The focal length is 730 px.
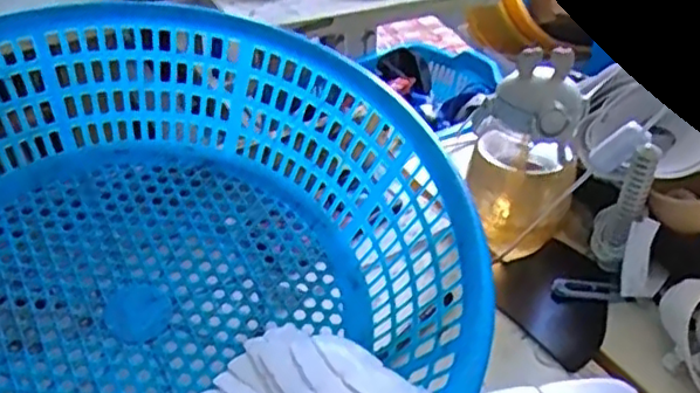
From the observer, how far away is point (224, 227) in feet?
2.315

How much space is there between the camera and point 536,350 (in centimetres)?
67.1

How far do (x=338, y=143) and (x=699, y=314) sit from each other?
1.168 feet

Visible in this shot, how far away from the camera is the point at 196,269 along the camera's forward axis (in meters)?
0.661

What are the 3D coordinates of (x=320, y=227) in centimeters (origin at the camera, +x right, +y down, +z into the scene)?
(-2.9, 3.1, 72.3)

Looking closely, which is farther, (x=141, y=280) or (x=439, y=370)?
(x=141, y=280)

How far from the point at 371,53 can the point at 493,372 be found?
1.280 metres

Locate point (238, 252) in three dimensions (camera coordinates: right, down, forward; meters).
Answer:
(-0.105, 0.052, 0.686)

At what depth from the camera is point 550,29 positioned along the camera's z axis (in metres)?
2.512

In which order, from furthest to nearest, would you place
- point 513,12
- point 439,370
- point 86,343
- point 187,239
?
1. point 513,12
2. point 187,239
3. point 86,343
4. point 439,370

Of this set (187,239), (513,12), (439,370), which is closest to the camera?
(439,370)

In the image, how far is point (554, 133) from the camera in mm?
709

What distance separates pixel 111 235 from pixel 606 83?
0.541 m

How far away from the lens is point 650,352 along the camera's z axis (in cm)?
65.9

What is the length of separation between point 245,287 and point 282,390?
126 millimetres

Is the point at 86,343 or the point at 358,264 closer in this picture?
the point at 86,343

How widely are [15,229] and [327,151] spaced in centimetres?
29.6

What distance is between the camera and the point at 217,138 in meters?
0.764

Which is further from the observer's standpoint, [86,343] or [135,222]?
[135,222]

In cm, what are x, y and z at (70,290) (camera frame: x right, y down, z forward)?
(-24.1, 8.1, 63.4)

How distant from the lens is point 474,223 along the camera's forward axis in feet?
1.908

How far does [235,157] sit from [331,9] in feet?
2.313

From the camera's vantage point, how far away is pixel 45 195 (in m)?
0.693
